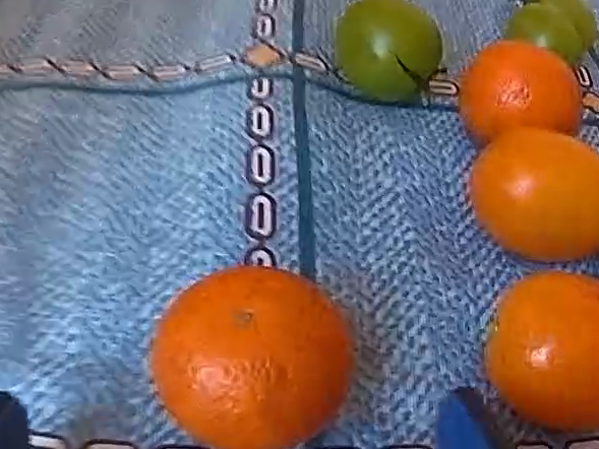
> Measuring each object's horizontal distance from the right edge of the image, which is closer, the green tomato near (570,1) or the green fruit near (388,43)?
the green tomato
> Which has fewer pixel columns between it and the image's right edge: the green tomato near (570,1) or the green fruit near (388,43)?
the green tomato
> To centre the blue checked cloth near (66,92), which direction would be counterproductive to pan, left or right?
right
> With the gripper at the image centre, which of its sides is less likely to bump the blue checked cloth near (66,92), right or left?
right
